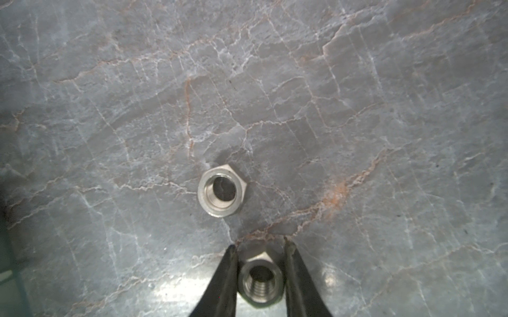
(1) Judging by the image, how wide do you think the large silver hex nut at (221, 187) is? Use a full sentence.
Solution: The large silver hex nut at (221, 187) measures 2.3 cm across.
